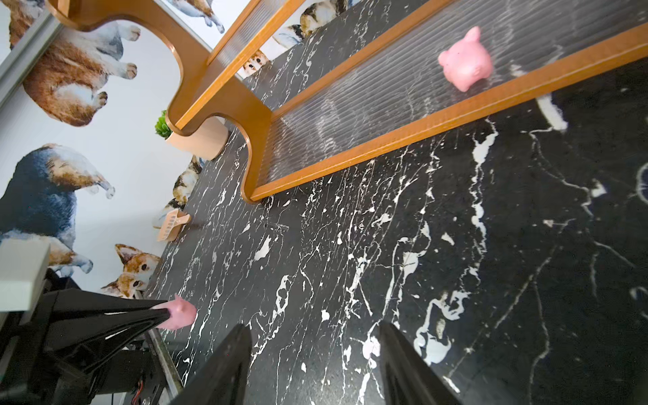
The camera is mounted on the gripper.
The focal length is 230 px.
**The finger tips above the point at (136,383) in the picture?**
Yes.

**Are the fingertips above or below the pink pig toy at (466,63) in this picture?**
In the picture, the fingertips are below the pink pig toy at (466,63).

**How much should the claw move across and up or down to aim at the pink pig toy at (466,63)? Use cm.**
Shift it 12.5 cm right and 10.2 cm up.

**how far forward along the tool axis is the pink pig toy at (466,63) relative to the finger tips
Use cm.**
I'd say 15.5 cm.

